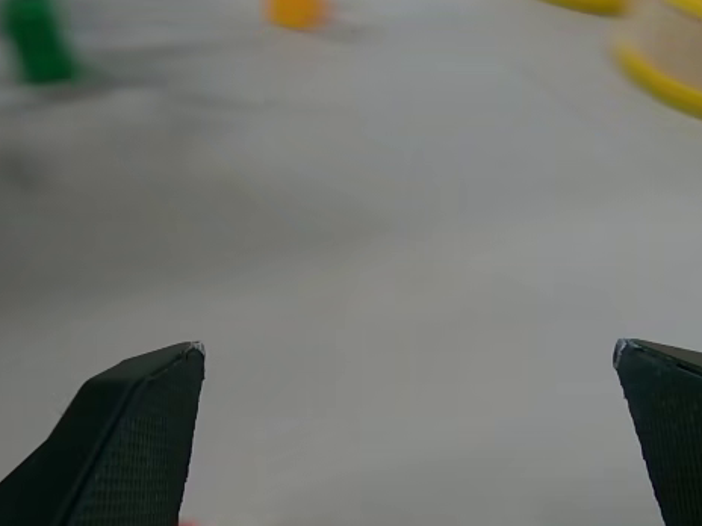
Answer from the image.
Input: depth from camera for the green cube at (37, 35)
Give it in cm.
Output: I'd estimate 32.5cm.
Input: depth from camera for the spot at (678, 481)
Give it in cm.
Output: I'd estimate 8.1cm.
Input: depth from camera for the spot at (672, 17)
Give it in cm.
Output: I'd estimate 37.3cm.
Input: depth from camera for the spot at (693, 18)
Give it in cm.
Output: I'd estimate 36.2cm.
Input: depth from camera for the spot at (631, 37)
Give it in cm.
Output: I'd estimate 40.1cm.
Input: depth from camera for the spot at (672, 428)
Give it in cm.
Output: I'd estimate 8.3cm.
